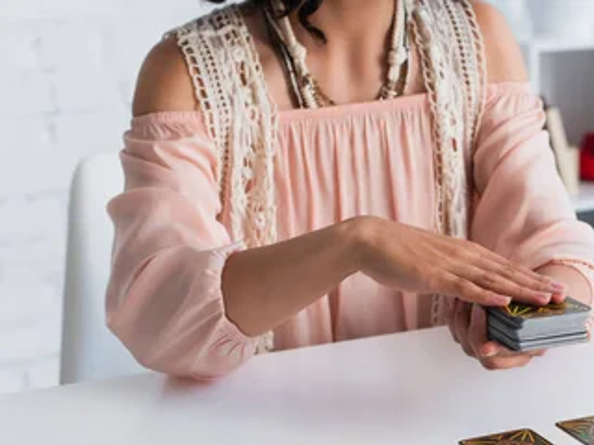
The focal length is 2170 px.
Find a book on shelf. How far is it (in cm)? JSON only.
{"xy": [563, 151], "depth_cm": 359.9}
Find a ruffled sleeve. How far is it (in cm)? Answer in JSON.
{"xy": [171, 253], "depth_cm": 198.0}
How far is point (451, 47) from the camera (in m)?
2.263
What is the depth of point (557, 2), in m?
3.460
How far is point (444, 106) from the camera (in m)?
2.241
